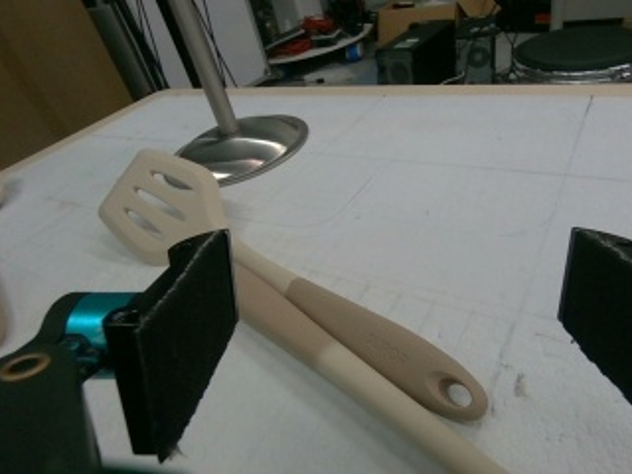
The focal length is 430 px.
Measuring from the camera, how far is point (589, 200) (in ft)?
0.796

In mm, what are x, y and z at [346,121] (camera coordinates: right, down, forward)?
(31, -115, 425)

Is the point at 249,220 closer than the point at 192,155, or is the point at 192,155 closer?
the point at 249,220

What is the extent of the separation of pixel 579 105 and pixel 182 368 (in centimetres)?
37.6

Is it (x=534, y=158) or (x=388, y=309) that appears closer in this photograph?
(x=388, y=309)

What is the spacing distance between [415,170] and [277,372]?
0.608 ft

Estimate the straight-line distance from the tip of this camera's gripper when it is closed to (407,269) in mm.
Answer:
132

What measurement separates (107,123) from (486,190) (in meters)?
0.545

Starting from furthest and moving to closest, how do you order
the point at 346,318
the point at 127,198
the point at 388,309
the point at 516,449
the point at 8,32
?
the point at 8,32, the point at 127,198, the point at 388,309, the point at 346,318, the point at 516,449

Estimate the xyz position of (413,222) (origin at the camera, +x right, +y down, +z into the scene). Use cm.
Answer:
(6.3, -1.0, 27.1)

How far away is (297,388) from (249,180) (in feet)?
0.713

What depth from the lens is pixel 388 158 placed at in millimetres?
344

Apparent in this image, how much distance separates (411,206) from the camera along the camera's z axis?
11.21 inches

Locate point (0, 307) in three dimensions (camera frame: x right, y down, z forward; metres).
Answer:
(-0.215, 0.048, 0.312)

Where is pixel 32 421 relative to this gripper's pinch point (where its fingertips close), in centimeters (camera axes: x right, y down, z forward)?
(-4.9, 1.3, -6.3)

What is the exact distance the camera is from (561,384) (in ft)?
0.538

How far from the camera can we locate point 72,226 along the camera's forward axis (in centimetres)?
39.2

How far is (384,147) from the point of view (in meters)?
0.363

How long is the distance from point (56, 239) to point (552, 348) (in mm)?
380

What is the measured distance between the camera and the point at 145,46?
5.923 ft

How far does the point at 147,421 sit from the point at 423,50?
1.754 metres

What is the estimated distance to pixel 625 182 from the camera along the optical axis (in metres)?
0.247

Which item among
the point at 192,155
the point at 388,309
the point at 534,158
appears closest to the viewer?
the point at 388,309

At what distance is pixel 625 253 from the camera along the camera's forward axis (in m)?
0.079

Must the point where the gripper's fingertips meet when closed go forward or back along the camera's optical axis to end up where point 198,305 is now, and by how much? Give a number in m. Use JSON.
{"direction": "back", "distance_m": 0.031}

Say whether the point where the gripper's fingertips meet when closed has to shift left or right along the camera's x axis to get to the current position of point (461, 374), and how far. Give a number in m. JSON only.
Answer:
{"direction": "right", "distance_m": 0.037}
